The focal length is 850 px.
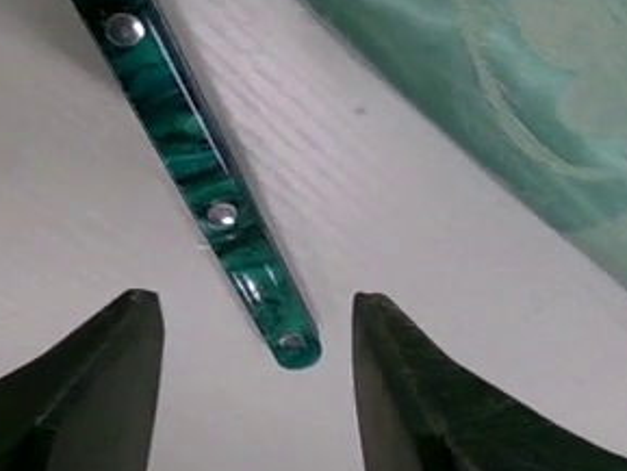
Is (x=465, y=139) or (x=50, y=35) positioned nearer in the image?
(x=50, y=35)

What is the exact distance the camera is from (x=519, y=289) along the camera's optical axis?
21.3 centimetres

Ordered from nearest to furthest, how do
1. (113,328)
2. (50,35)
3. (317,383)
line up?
(113,328), (50,35), (317,383)

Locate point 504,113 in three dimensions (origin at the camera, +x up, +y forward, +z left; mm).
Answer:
(24, 171, -38)

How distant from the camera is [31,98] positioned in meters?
0.16

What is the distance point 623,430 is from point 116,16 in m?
0.20

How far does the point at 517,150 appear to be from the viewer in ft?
0.58

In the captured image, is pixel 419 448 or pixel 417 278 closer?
pixel 419 448

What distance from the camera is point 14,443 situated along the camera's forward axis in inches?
3.15

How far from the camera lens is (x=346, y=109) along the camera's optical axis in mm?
170

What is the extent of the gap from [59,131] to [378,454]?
9.6 centimetres

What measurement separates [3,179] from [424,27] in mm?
89

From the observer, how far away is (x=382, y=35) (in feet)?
0.51

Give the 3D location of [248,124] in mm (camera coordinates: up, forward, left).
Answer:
(22, 169, 13)

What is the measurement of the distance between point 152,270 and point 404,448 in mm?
120

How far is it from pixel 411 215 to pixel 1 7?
9.7 centimetres

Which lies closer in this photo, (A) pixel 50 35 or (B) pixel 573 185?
(A) pixel 50 35

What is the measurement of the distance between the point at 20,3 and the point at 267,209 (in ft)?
0.22

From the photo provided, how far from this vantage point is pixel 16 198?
0.17 m

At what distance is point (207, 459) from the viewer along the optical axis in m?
0.25

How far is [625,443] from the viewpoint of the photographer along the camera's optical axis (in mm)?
269

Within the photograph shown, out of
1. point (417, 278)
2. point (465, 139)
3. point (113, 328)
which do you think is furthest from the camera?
point (417, 278)

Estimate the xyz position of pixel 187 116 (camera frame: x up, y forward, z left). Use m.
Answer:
(0.022, 0.157, 0.023)
